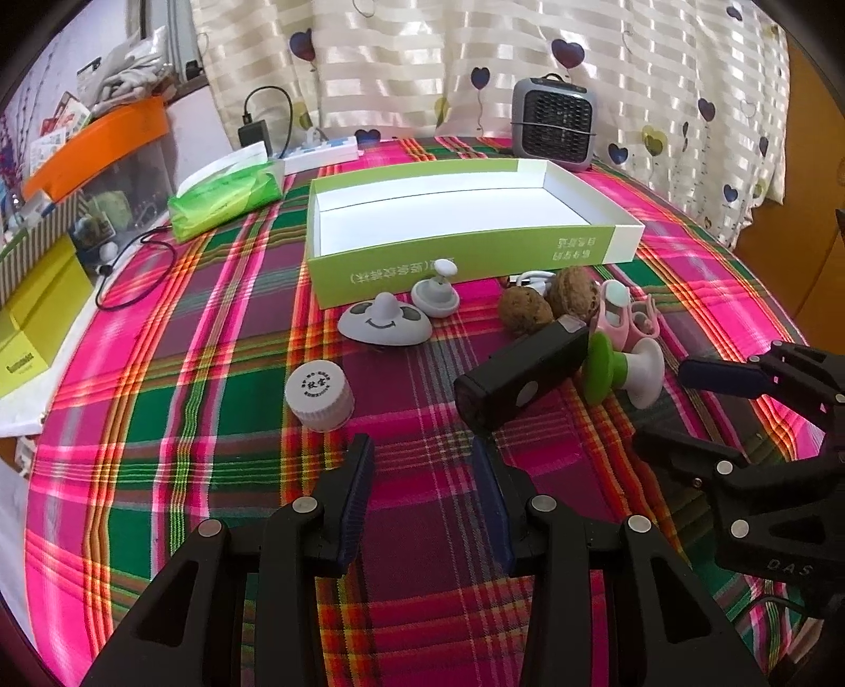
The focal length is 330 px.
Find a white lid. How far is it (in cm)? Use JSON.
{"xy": [318, 395], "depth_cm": 12.6}
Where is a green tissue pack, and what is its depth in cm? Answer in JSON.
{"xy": [215, 201], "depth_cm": 27.0}
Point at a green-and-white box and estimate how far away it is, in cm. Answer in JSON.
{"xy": [379, 225], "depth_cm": 24.5}
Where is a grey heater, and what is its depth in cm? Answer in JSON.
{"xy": [553, 124], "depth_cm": 32.2}
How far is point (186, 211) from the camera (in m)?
0.261
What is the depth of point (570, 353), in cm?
13.1
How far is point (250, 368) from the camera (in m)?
0.159
